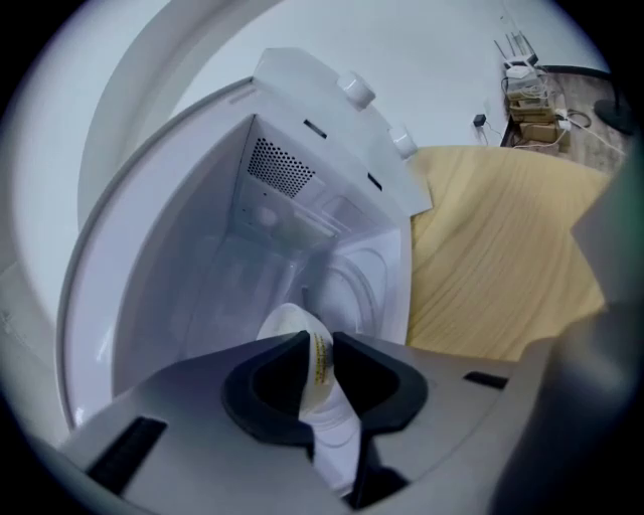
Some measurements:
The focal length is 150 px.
Question: How far away does the point at (371, 238) sit from the point where this was shot (centimeters)? Use a full sentence.
Answer: Relative to the camera, the point at (371, 238) sits at a depth of 19.2 cm.

Question: Let me know the depth of the point at (430, 292). Use centimeters. Use a full sentence.
Answer: The point at (430, 292) lies at roughly 15.0 cm from the camera.

Question: Depth estimate for the point at (242, 172), please. Use centimeters. Use a full sentence.
Answer: The estimated depth of the point at (242, 172) from the camera is 13.3 cm.

Question: What is the depth value of the point at (269, 124) (centimeters)? Use a full sentence.
Answer: The z-distance from the camera to the point at (269, 124) is 8.6 cm.

Question: So how far is the point at (338, 208) from the point at (428, 192) (centimeters)? Use a full sentence.
Answer: Measured in 3D, the distance from the point at (338, 208) to the point at (428, 192) is 13.4 cm.

